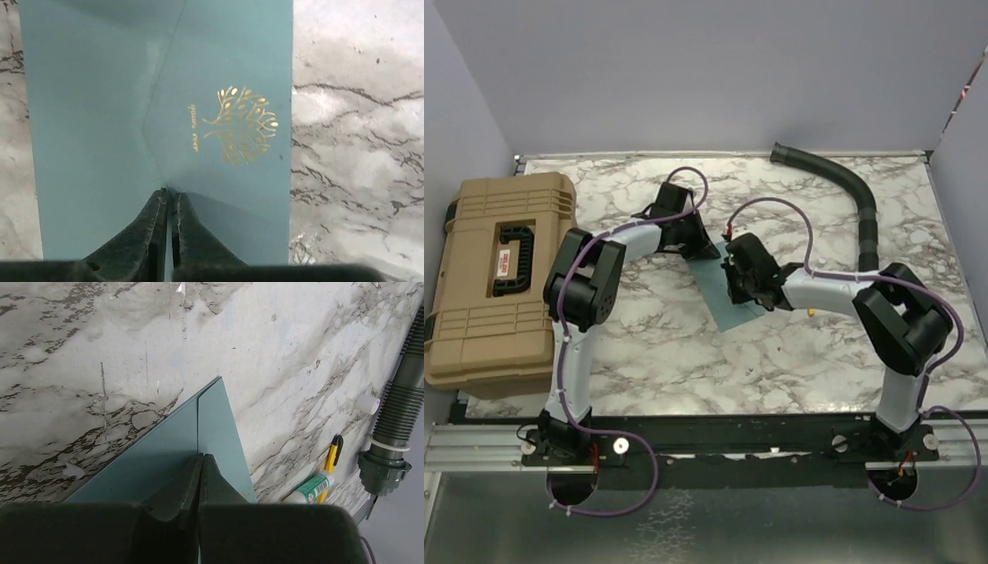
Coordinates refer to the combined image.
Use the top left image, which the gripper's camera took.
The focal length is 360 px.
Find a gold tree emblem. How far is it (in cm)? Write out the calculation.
Location: (238, 121)
Edge pixels: (223, 155), (257, 95)
Size in pixels = sqrt((257 - 223)^2 + (155 - 95)^2) = 69 px
Actual size: about 2.8 cm
Distance from the camera = focal length * actual size / size in pixels = 360 * 2.8 / 69 = 14.6 cm
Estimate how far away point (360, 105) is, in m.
0.14
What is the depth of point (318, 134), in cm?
14.2
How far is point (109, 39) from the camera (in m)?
0.15
